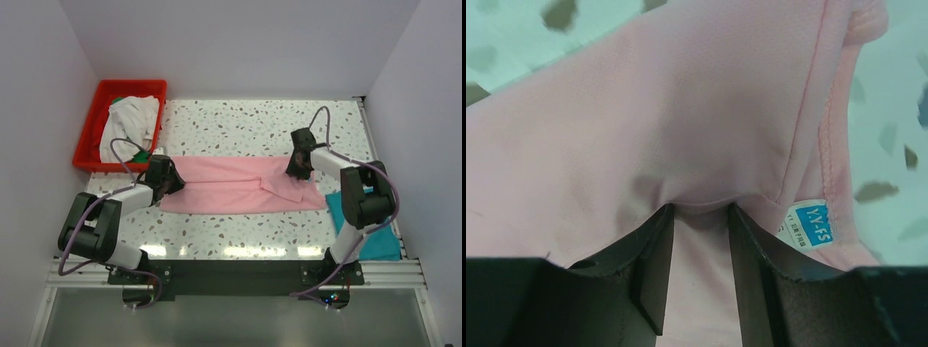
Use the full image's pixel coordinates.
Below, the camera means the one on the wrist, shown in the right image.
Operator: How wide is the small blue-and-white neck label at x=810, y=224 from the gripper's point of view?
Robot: Roughly 28 millimeters.
